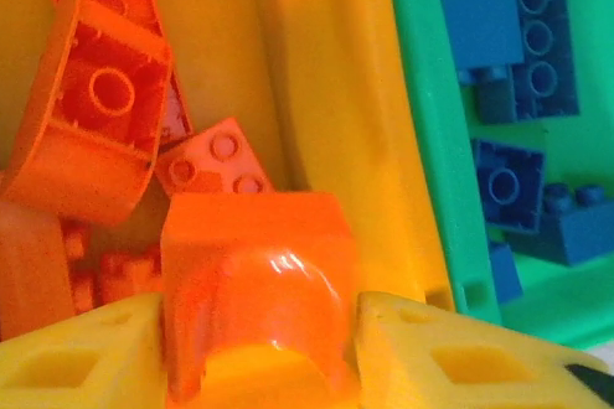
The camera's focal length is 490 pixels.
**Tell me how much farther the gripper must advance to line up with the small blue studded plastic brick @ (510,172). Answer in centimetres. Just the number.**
8.7

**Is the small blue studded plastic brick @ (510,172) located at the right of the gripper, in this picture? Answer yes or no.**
Yes.

